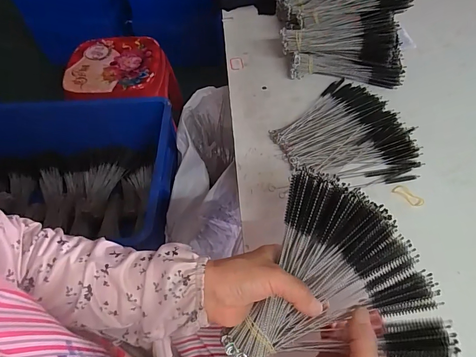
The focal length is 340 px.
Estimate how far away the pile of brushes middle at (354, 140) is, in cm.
55.4
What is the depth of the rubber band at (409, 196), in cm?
49.0
